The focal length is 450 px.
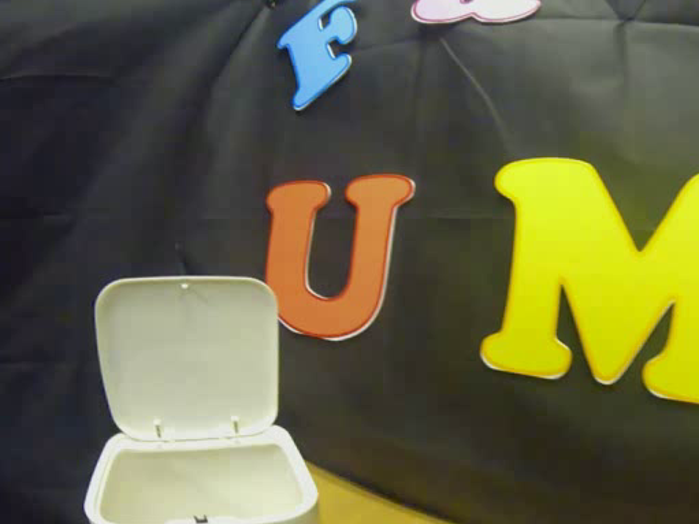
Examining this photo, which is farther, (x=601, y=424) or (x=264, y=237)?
(x=264, y=237)

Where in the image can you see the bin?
[203, 504]

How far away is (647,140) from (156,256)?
1.041 meters

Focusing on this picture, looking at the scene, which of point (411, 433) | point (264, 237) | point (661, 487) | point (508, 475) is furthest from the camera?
point (264, 237)

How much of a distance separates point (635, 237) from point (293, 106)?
2.295 ft

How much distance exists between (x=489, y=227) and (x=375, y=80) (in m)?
0.390

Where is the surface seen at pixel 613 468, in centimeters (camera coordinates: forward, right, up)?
(40.4, 31.7, -27.8)

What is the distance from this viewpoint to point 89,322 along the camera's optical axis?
853 millimetres

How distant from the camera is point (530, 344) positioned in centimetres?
48.9

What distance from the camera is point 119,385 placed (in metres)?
0.411

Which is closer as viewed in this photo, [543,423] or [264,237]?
[543,423]

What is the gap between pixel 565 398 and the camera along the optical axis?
1.485 ft

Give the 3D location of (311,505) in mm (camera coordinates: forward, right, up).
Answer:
(291, -39, -208)

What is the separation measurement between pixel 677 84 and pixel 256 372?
2.174ft

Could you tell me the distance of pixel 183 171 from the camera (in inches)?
42.60

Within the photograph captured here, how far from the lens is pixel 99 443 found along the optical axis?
0.826 metres

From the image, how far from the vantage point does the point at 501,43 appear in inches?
22.57

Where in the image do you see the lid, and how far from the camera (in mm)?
(186, 353), 438 mm

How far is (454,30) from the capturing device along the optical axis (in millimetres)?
626
